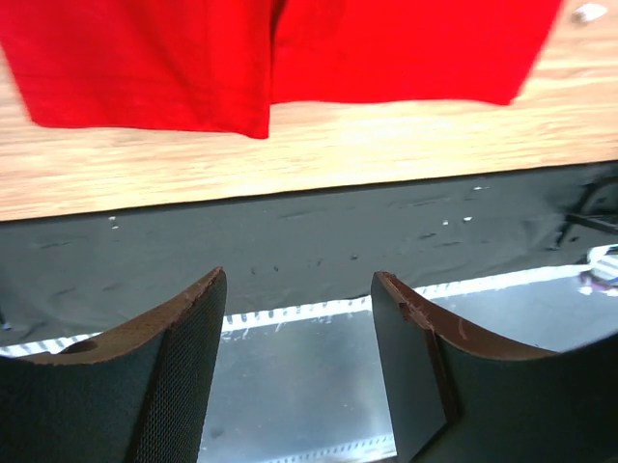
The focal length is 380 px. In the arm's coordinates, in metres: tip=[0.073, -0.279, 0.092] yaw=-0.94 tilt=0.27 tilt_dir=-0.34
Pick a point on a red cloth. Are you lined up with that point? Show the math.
Red cloth: pixel (179, 65)
Going straight down, the gripper lands at: (267, 167)
Error right in the image ≈ -0.035 m
Error up in the image ≈ 0.060 m
Image right, in the arm's axes = (cos(yaw), sin(yaw)) = (cos(-0.94), sin(-0.94)) = (0.590, -0.808)
Image up, in the arm's axes = (-sin(yaw), cos(yaw)) = (0.808, 0.590)
Move = error right × image right + error up × image up = -0.035 × (0.590, -0.808) + 0.060 × (0.808, 0.590) = (0.028, 0.064) m
Target = tip + move = (0.073, -0.279) + (0.028, 0.064) = (0.101, -0.215) m
Length of the move = √(0.028² + 0.064²) = 0.070 m
Lined up (within 0.02 m)? 0.070 ≥ 0.02, so no
